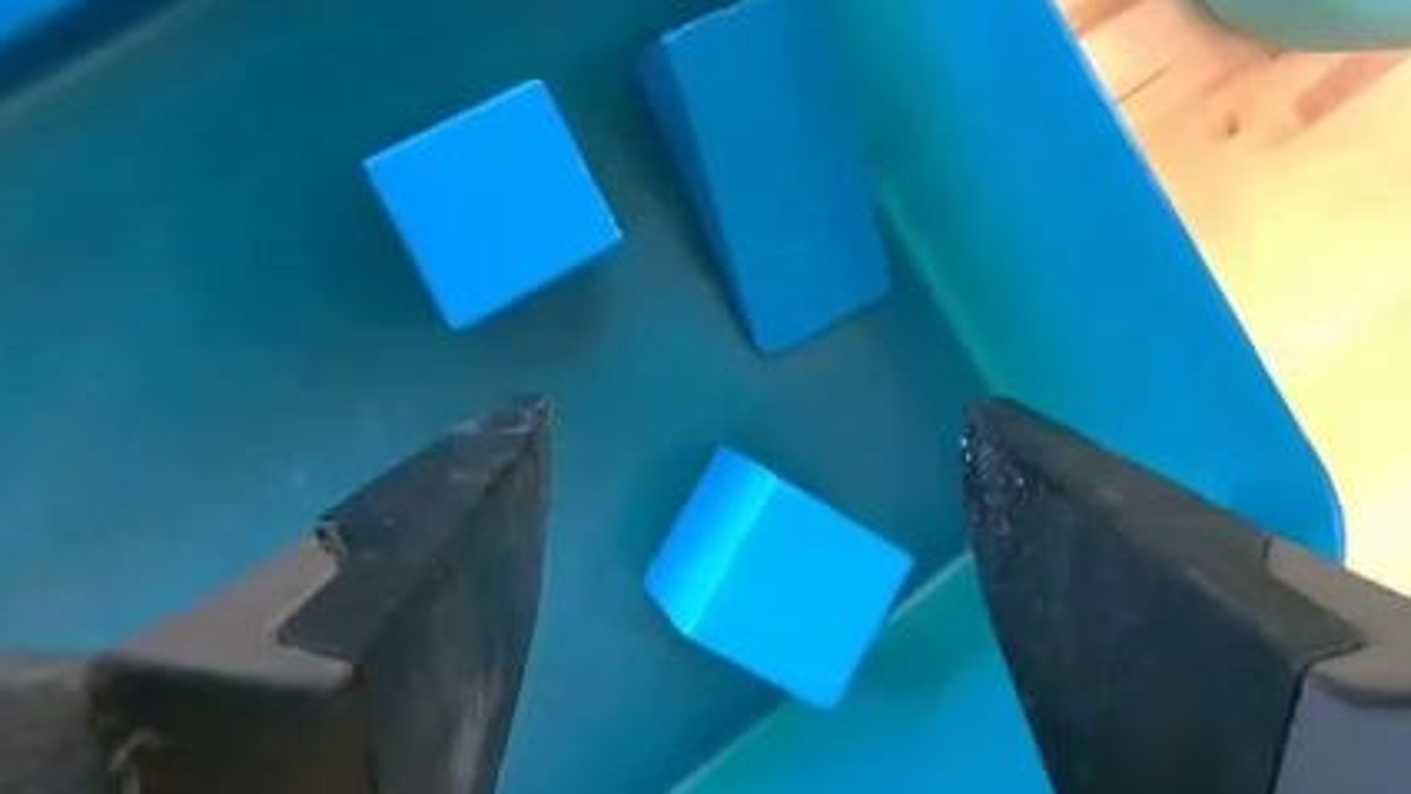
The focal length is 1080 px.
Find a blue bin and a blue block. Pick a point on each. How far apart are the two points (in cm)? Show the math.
Blue bin: at (31, 337), depth ≈ 17.6 cm
Blue block: at (496, 207), depth ≈ 16.5 cm
Offset across the image ≈ 8.2 cm
Depth offset = 17.6 - 16.5 = 1.1 cm
Distance = sqrt(offset across the image^2 + depth offset^2) = sqrt(8.2^2 + 1.1^2) = 8.3 cm
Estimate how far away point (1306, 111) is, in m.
0.239
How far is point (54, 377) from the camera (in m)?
0.177
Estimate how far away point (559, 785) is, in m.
0.196
